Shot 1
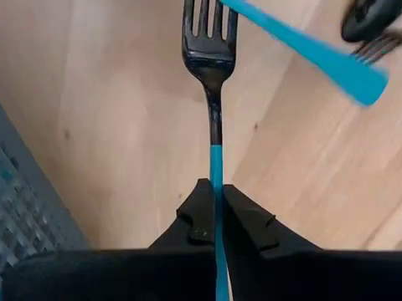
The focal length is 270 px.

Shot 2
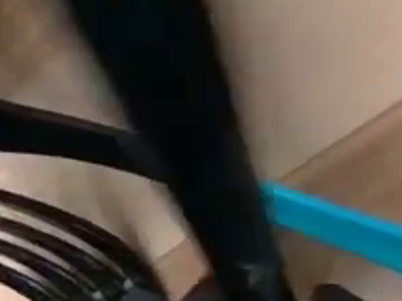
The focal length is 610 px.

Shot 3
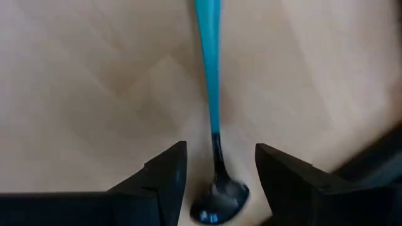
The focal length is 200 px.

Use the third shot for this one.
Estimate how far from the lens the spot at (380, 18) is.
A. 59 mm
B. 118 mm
B
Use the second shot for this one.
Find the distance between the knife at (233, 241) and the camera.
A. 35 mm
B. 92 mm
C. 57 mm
B
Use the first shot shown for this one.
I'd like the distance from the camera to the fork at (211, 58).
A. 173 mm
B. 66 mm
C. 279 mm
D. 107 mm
D
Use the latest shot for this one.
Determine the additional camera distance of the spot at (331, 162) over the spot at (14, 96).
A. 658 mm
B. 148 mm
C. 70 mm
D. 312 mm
C
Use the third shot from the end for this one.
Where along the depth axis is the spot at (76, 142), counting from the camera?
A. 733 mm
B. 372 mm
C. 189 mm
C
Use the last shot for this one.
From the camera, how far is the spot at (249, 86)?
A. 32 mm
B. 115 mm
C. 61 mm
B
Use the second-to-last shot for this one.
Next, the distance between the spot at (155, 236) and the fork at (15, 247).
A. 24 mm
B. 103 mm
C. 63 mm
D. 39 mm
A
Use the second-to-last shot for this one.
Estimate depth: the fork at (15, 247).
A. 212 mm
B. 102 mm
B
